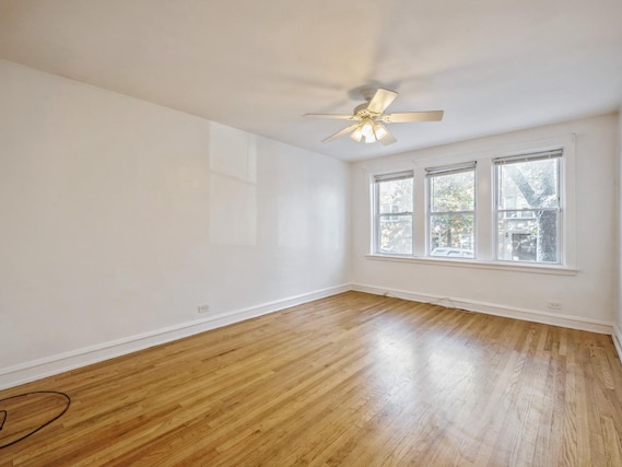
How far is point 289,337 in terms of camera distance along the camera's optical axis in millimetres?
3286

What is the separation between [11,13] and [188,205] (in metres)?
1.91

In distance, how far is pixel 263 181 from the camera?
4129mm

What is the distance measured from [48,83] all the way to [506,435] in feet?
13.9

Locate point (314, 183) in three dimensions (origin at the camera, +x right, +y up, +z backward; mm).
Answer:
(51, 863, -4947)

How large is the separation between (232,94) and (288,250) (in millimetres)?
2377

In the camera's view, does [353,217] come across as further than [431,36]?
Yes

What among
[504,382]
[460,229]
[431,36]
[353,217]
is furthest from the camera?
[353,217]

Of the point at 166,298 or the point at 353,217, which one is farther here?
the point at 353,217

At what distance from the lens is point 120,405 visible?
203cm

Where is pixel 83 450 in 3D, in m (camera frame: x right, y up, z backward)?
(-1.29, -1.23, -1.62)

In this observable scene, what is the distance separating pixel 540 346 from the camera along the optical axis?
305 cm

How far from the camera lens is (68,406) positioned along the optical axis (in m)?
2.01

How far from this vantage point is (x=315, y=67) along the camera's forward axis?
2.34 m

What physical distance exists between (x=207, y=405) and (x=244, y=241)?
217 centimetres

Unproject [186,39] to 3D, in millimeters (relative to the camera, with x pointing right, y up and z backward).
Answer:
(-874, 1355, -2007)

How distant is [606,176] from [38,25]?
545cm

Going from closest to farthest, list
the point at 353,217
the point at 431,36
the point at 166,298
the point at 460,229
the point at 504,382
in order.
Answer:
1. the point at 431,36
2. the point at 504,382
3. the point at 166,298
4. the point at 460,229
5. the point at 353,217

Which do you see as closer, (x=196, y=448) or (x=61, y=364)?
(x=196, y=448)

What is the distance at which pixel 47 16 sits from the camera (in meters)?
1.78

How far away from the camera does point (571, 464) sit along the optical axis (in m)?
1.56

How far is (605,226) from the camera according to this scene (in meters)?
3.41

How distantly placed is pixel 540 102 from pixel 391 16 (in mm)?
2264
